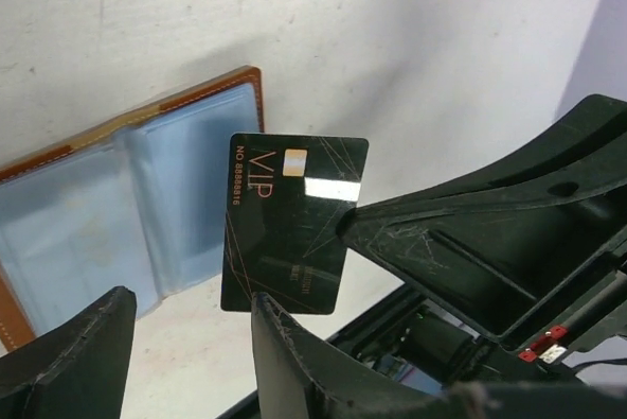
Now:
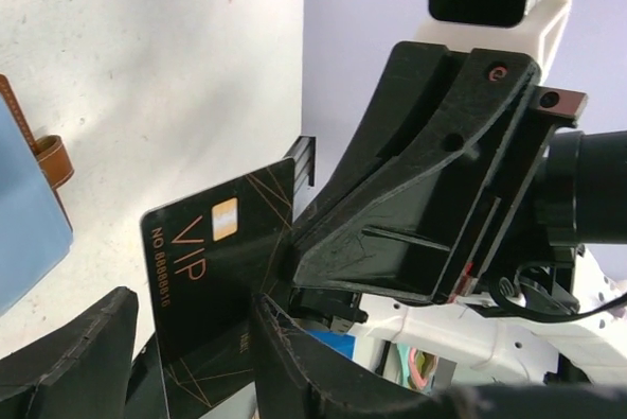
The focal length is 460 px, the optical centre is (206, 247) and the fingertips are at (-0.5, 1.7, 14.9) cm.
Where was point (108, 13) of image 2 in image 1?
[368, 26]
